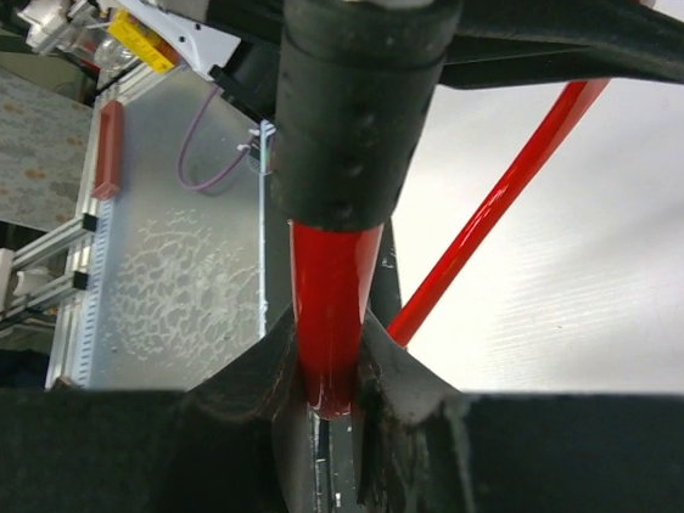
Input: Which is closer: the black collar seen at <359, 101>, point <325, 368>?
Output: black collar seen at <359, 101>
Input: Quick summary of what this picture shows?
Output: A close-up from a gripper's camera shows a glossy red rod with a black sleeve between the dark fingers, with another slim red rod behind it and workshop equipment at the upper left.
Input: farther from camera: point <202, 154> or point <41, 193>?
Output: point <41, 193>
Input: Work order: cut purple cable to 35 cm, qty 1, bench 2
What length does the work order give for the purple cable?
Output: The work order says to cut it to 35 cm.
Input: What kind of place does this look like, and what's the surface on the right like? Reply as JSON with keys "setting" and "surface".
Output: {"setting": "indoor workshop or lab", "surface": "smooth, pale, whitish"}
